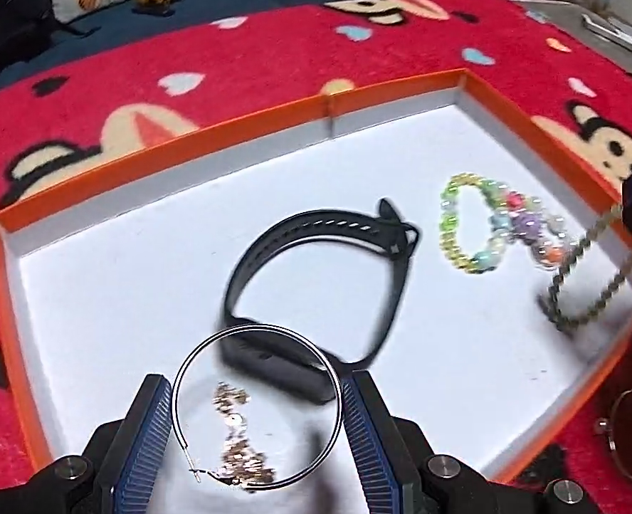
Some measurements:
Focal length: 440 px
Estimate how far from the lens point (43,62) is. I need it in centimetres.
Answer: 93.5 centimetres
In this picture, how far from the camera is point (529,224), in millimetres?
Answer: 222 millimetres
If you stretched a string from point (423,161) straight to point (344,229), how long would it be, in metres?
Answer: 0.084 metres
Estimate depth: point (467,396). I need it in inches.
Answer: 6.6 inches
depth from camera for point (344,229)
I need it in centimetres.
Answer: 19.8 centimetres
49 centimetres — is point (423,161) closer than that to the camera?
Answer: yes
